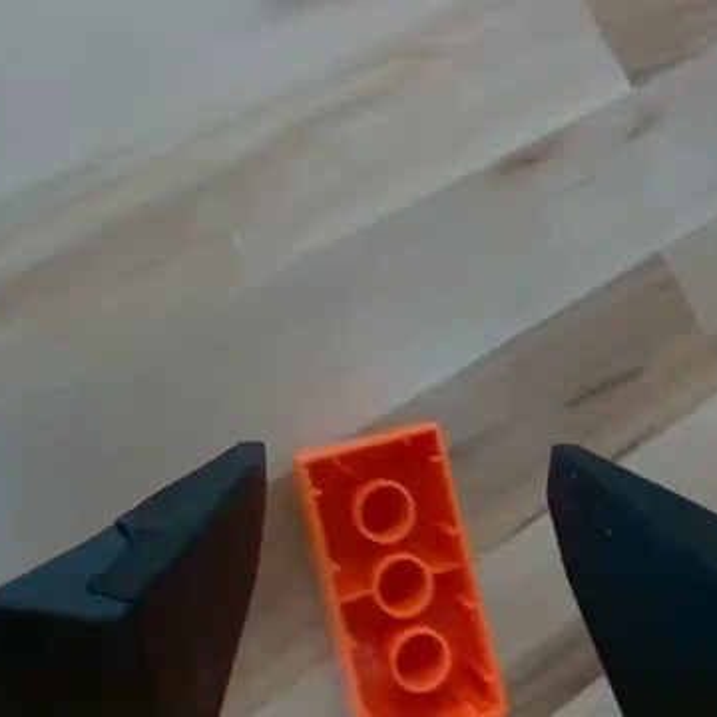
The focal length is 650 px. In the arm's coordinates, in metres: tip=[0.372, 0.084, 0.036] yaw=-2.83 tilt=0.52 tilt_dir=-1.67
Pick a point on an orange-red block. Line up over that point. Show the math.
Orange-red block: at (377, 484)
Going straight down, the gripper lands at: (379, 471)
Offset right in the picture ~ -0.001 m
Offset up in the picture ~ -0.003 m
Picture right, in the arm's axes = (cos(yaw), sin(yaw)) = (cos(-2.83), sin(-2.83)) = (-0.952, -0.307)
Picture up, in the arm's axes = (-sin(yaw), cos(yaw)) = (0.307, -0.952)
Move = offset right * picture right + offset up * picture up = -0.001 * (-0.952, -0.307) + (-0.003) * (0.307, -0.952) = (0.000, 0.003) m
New position = tip + move = (0.372, 0.084) + (0.000, 0.003) = (0.372, 0.087) m
Distance to move = sqrt(0.000**2 + 0.003**2) = 0.003 m
Already lined up (within 0.02 m)? 0.003 < 0.02, so yes
